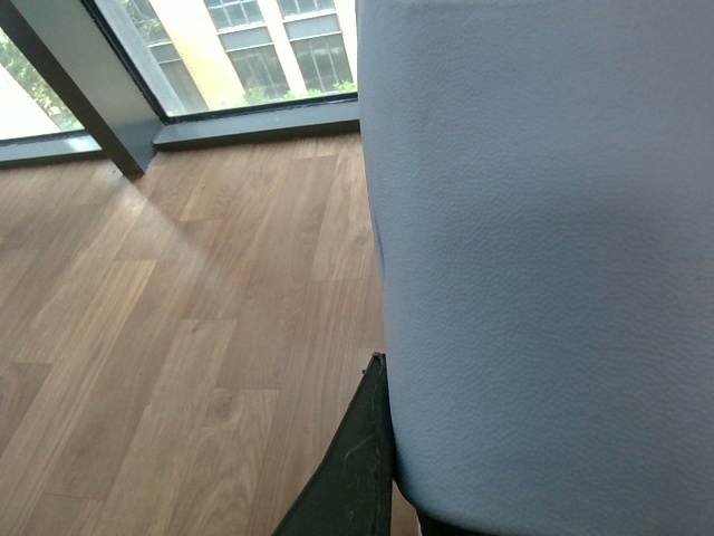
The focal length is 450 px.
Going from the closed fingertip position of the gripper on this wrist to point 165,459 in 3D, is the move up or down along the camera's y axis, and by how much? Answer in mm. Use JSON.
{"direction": "down", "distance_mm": 240}

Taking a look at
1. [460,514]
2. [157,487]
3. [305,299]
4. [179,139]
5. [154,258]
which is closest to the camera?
[460,514]

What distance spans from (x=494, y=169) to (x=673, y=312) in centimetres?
3.1

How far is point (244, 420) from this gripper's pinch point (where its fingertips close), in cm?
58.6

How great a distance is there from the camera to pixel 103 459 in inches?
25.66

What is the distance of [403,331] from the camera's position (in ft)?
0.241

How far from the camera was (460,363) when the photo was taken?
6.6cm

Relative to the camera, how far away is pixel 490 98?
0.207ft

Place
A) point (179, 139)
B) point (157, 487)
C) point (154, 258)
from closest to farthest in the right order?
point (157, 487) < point (154, 258) < point (179, 139)

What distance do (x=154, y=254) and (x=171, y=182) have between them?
22.9 centimetres

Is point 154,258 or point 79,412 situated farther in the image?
point 154,258

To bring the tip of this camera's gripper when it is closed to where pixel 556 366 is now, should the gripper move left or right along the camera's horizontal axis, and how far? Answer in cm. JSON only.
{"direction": "right", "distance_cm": 1.9}

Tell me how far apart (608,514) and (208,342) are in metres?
0.740

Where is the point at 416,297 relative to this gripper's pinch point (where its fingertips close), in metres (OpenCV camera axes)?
(0.001, -0.018, -0.032)

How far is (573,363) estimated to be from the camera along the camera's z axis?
6.2cm

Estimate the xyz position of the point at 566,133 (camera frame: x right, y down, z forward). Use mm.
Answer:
(29, -20, 61)

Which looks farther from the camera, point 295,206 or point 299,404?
point 295,206

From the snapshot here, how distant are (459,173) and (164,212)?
3.399 ft

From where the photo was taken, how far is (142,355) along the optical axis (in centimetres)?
75.9

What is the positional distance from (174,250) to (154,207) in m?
0.176

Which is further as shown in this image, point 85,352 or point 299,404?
point 85,352

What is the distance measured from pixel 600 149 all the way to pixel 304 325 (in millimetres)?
667

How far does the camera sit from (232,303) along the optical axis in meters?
0.780

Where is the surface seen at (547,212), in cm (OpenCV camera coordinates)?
(2.6, -0.8, 6.1)

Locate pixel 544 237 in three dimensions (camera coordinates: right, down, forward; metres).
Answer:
(0.026, -0.005, 0.061)

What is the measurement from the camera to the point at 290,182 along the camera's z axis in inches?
37.42

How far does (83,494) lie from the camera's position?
2.058 ft
